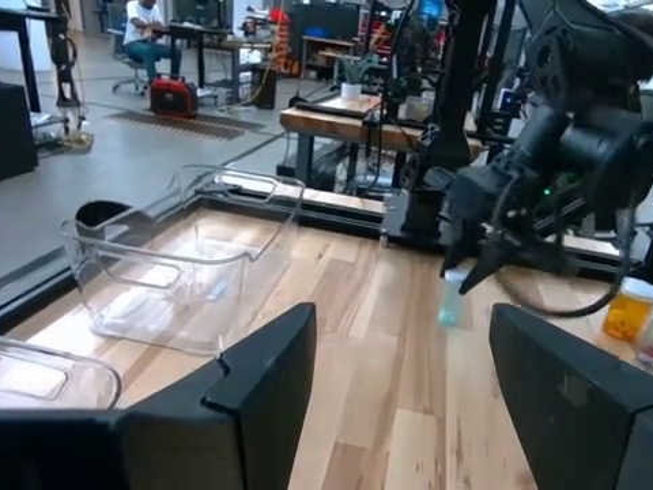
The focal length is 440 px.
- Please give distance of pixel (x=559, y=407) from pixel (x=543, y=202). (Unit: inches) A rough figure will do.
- 14 in
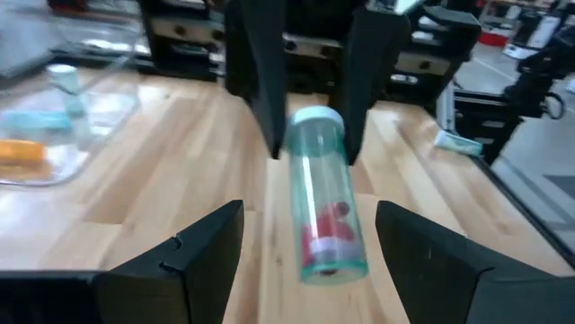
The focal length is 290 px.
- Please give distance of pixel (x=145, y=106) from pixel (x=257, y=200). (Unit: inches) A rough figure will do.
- 11 in
